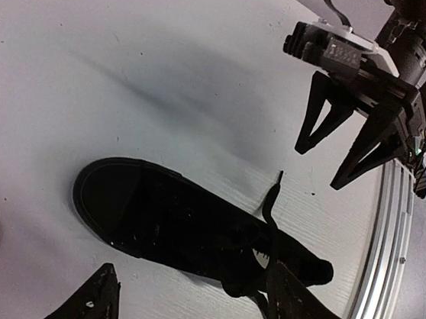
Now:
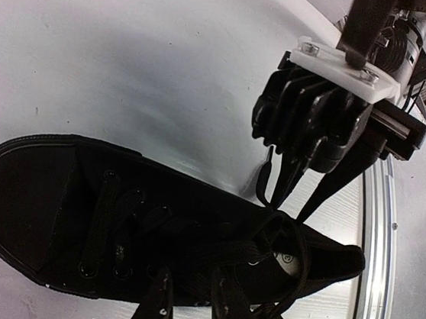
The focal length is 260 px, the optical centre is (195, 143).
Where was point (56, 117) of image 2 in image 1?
[130, 145]
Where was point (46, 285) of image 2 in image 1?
[111, 243]
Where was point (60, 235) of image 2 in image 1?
[126, 215]
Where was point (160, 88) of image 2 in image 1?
[204, 130]
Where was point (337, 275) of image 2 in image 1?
[307, 279]
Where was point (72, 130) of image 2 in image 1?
[140, 155]
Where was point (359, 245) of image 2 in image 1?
[360, 270]
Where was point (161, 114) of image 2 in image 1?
[202, 149]
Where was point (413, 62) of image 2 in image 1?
moved
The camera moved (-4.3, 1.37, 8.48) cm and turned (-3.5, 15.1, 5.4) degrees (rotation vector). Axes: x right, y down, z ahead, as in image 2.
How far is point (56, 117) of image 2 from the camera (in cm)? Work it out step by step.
Same point in image 1: (130, 145)
Lens distortion: too large to triangulate
Depth ≈ 16.0 cm
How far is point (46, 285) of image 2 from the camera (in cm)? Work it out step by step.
Same point in image 1: (111, 243)
Lens distortion: too large to triangulate
Depth ≈ 9.7 cm
